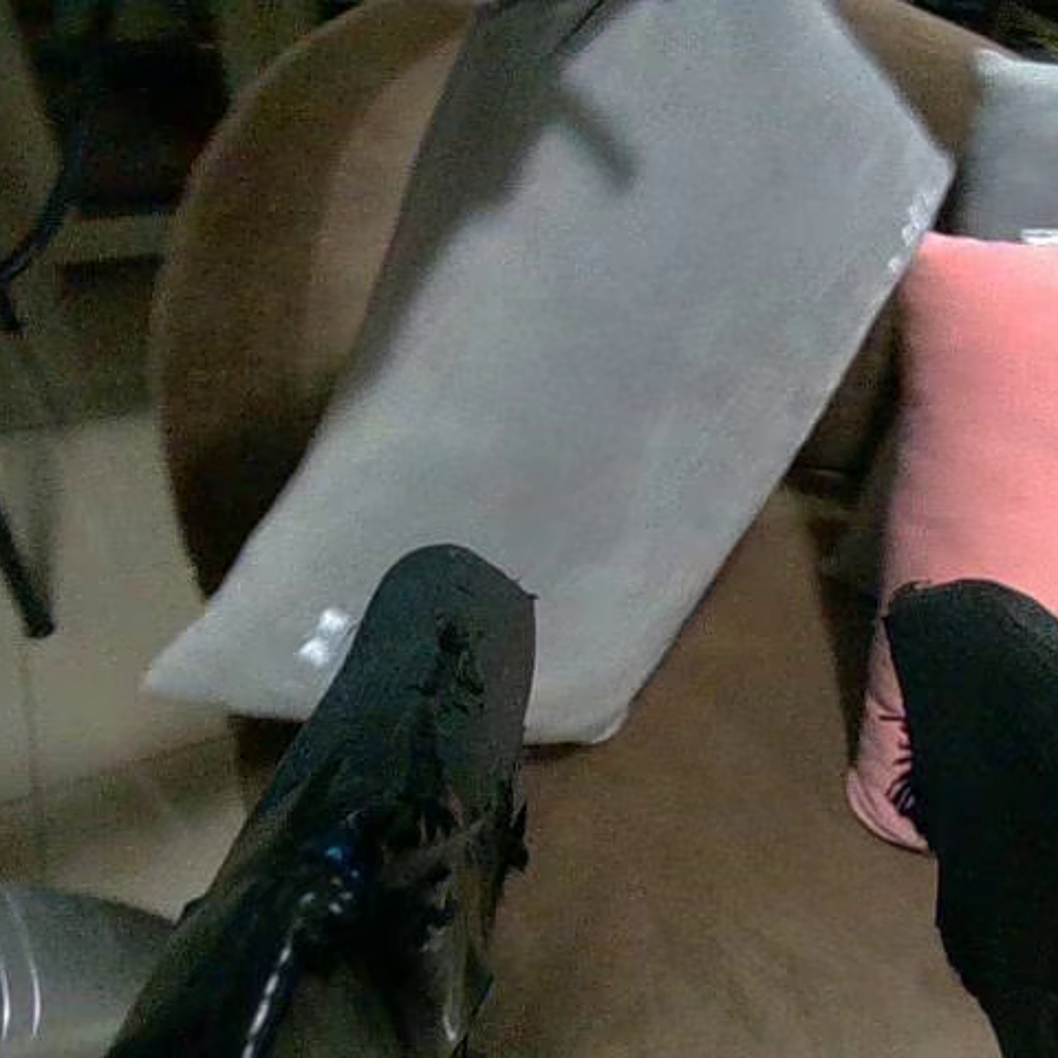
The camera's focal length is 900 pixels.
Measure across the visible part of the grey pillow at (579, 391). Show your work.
True size ≈ 23.6 cm
Edge pixels: (378, 291), (770, 487)
Apparent size = √((770 - 378)² + (487 - 291)²) = 438 px
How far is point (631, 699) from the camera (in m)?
0.551
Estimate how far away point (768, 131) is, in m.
0.411
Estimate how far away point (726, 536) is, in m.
0.519
